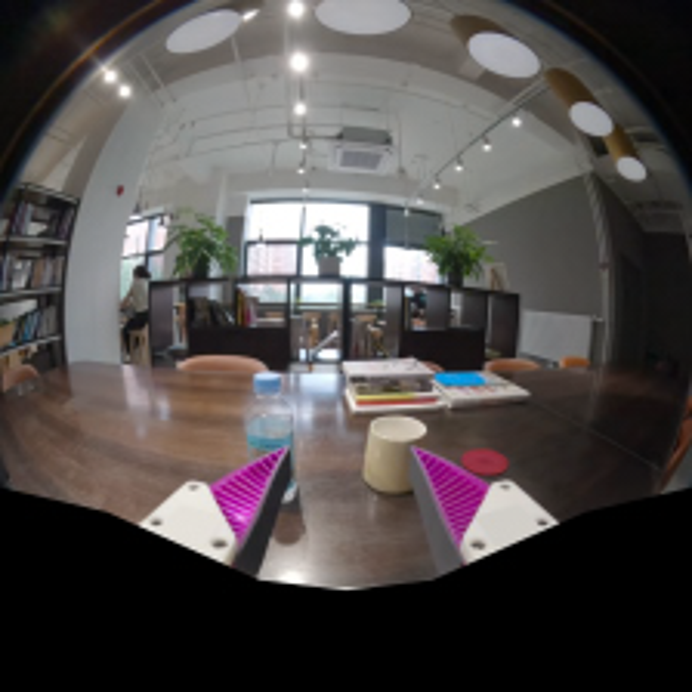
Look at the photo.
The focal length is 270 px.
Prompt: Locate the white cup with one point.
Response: column 393, row 455

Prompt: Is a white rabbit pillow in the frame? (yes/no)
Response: No

